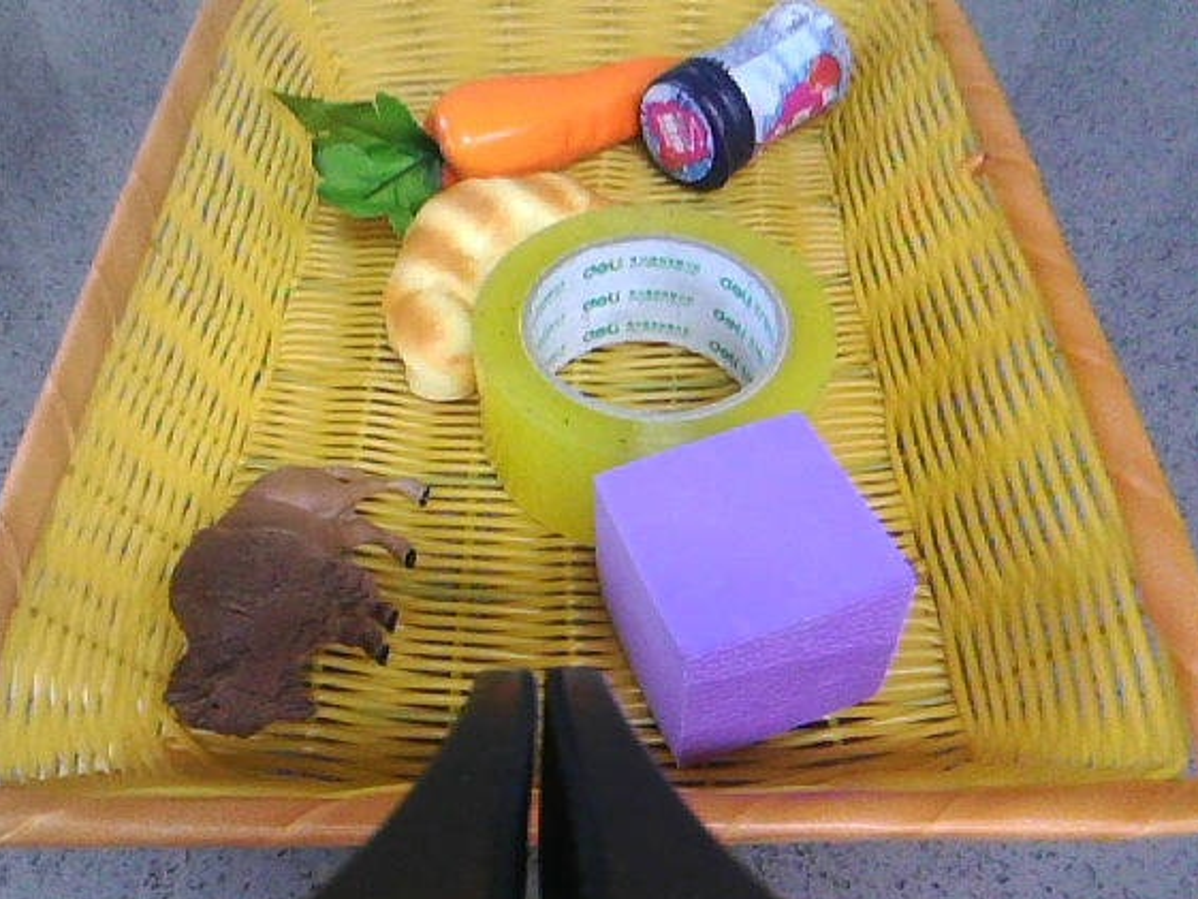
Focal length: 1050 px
**Question:** To avoid crossing, the arm entering from the image's right edge should take which object, the brown toy animal at pixel <268, 588> or the tape at pixel <680, 276>?
A) the brown toy animal
B) the tape
**Answer:** B

**Question:** To slide the brown toy animal at pixel <268, 588> away from the centre of the photo, which side of it should I push, left or right?
A) right
B) left
**Answer:** A

**Question:** After rotating the image 180 degrees, would the tape at pixel <680, 276> be shown higher than the purple block at pixel <754, 586>?
A) no
B) yes
**Answer:** A

